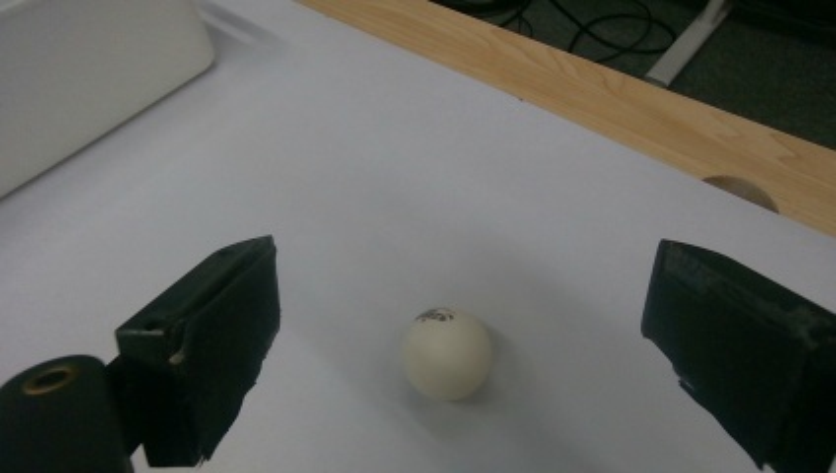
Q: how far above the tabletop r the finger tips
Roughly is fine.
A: 11 cm
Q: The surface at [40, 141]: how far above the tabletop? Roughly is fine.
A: 2 cm
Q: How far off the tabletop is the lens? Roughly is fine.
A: 21 cm
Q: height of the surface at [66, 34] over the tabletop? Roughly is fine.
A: 7 cm
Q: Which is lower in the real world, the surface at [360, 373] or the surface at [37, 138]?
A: The surface at [360, 373]
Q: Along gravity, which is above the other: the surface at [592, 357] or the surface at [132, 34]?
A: The surface at [132, 34]
